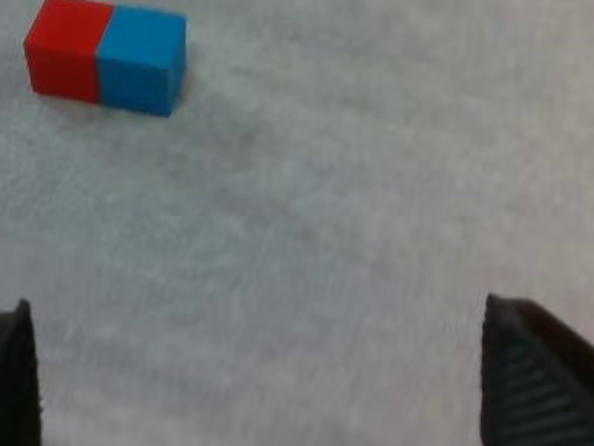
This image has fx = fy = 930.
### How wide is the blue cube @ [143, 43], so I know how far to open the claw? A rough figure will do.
5cm

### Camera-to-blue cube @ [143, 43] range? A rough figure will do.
49cm

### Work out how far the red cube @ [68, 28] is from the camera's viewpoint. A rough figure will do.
50cm

